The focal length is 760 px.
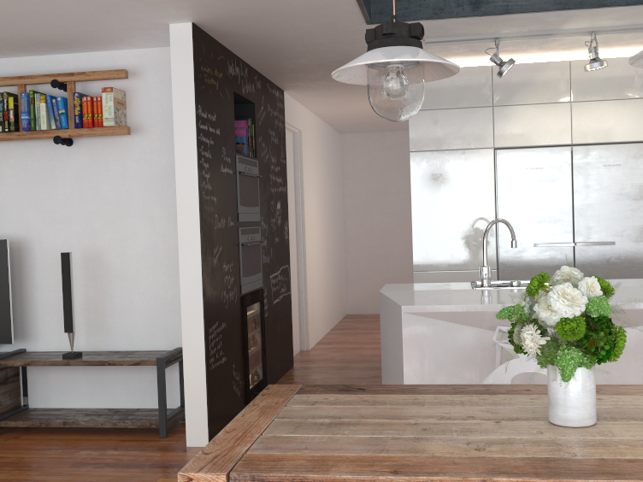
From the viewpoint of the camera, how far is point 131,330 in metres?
5.16

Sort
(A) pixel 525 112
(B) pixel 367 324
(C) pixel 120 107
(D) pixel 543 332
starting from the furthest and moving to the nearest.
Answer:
(B) pixel 367 324
(A) pixel 525 112
(C) pixel 120 107
(D) pixel 543 332

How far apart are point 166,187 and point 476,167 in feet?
7.52

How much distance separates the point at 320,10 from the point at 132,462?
2753 mm

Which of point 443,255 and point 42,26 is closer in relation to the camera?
point 42,26

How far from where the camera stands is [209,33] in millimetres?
4729

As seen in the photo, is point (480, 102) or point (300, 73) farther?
point (300, 73)

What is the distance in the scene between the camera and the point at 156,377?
5.14m

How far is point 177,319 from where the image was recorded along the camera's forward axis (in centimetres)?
510

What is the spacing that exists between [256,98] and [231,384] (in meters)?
2.23

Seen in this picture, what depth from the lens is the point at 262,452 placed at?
1.96 m

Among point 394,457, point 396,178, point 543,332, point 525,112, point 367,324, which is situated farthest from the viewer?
point 396,178

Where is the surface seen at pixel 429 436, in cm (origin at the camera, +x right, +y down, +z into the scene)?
(29, 53, 204)

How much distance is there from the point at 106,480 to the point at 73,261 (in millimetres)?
1748

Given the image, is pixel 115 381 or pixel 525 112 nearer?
pixel 115 381

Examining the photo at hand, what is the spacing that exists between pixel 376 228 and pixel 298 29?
593 centimetres

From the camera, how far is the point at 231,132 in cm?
517

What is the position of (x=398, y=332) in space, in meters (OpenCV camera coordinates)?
(0.40, 0.48, 3.99)

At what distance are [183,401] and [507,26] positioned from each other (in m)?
3.23

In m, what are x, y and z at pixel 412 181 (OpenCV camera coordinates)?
(0.69, -0.45, 5.77)

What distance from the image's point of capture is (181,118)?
14.7 feet

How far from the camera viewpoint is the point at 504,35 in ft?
16.2

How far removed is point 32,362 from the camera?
4.91 m
